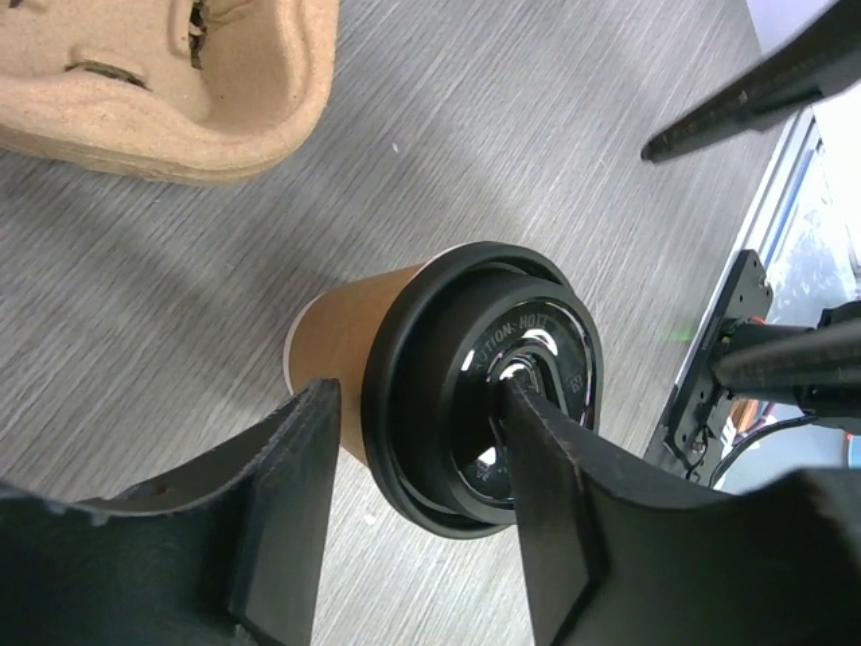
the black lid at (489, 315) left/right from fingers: Right: 0.7 in.
